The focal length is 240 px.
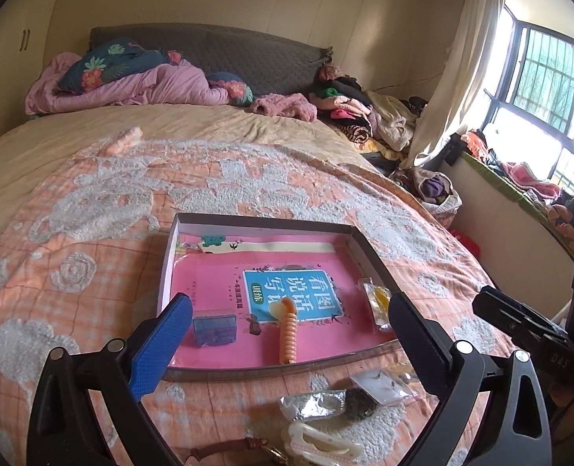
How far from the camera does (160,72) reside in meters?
1.00

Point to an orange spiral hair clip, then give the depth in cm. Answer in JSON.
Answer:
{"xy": [288, 335], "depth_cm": 23.9}

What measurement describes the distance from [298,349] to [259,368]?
7.3cm

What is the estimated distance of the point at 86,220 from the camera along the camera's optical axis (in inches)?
11.62

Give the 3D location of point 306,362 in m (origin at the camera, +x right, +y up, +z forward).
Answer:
(0.017, -0.118, 0.198)

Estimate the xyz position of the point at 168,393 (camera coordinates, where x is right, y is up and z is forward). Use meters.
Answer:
(-0.109, -0.149, 0.167)

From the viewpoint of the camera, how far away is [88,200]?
33.8 cm

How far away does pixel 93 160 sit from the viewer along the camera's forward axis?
430 millimetres

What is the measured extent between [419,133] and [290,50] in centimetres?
124.0

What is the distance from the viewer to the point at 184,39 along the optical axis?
1314 mm

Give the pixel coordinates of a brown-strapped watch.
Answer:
(242, 455)

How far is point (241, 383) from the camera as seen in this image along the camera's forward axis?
0.656 ft

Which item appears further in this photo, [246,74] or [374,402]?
[246,74]

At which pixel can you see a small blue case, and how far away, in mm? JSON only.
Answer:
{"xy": [215, 327], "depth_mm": 209}

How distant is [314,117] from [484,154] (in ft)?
4.76

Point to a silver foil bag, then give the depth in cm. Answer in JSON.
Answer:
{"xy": [313, 404], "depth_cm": 18.0}

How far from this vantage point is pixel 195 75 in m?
1.12

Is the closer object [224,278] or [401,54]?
[224,278]

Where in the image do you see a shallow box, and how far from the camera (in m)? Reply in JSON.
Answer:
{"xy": [266, 220], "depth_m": 0.374}

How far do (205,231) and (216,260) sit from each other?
5.6 cm

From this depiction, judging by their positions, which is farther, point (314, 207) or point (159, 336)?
point (314, 207)

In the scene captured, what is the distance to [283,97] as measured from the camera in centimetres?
137.9
